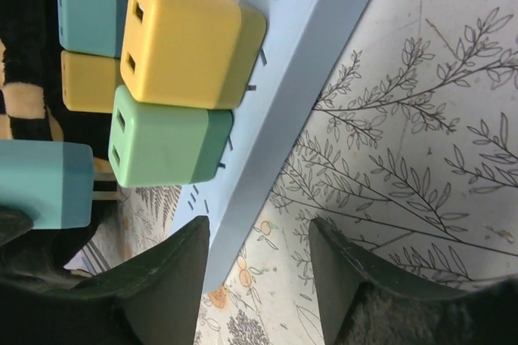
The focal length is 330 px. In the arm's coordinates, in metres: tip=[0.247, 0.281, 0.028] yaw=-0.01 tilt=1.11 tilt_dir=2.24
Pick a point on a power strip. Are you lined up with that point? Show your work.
Power strip: at (312, 24)
Spot straight below the gripper: (296, 218)
Offset right in the picture: about 0.034 m
Offset up in the picture: about 0.077 m
Picture right, in the arm's axes = (cos(yaw), sin(yaw)) = (cos(-0.01), sin(-0.01)) = (1.000, -0.010)
Picture up, in the arm's axes = (-sin(yaw), cos(yaw)) = (0.010, 1.000)
Move = offset right * picture right + offset up * picture up = 0.034 * (1.000, -0.010) + 0.077 * (0.010, 1.000) = (0.035, 0.077) m
Goal = tip + move = (0.247, 0.281) + (0.035, 0.077) = (0.282, 0.358) m
Distance to move = sqrt(0.035^2 + 0.077^2) = 0.085 m
Lined up (within 0.02 m)? 0.085 >= 0.02, so no
